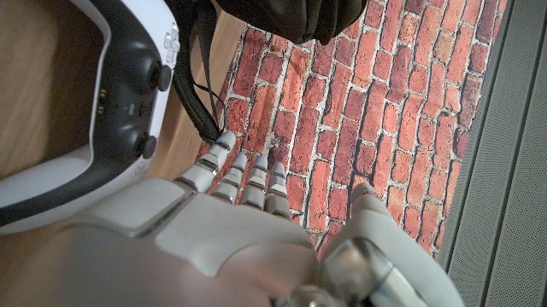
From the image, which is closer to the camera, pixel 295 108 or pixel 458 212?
pixel 295 108

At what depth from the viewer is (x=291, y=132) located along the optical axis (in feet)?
1.777

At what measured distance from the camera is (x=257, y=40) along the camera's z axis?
542mm

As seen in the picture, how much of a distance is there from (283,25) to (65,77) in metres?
0.197

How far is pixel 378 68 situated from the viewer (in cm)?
61.6

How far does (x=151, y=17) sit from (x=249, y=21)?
15.4 cm

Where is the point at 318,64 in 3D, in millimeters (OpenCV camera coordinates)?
(126, -268, 574)

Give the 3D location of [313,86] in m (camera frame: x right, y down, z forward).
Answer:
(0.110, -0.205, 0.570)

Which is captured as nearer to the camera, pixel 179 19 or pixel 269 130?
pixel 179 19

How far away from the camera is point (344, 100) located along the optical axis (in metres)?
0.590

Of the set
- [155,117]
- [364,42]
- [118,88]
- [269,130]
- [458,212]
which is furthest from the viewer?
[458,212]

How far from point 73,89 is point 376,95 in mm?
681

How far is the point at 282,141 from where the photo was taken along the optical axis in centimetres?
53.4

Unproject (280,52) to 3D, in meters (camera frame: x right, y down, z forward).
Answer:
(0.012, -0.291, 0.553)

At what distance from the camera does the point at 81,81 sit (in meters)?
0.137

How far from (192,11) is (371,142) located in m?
0.562

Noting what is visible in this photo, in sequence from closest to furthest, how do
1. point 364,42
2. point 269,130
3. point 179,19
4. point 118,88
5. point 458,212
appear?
point 118,88 → point 179,19 → point 269,130 → point 364,42 → point 458,212

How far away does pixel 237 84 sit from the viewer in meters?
0.524

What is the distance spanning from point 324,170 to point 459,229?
4.099 feet

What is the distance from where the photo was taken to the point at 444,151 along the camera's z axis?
639 millimetres

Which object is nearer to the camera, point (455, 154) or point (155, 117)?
point (155, 117)

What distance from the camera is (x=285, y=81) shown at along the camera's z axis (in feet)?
1.805

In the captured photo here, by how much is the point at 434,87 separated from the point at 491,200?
94.9cm
